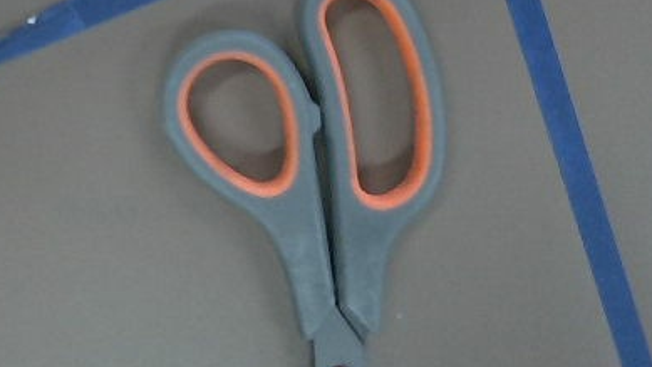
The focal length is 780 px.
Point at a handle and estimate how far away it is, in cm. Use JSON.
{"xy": [366, 220], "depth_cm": 22.1}
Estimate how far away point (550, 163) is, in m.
0.234
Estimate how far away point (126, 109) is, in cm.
22.1
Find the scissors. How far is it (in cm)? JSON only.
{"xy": [332, 248], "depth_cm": 22.5}
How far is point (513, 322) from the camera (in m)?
0.241
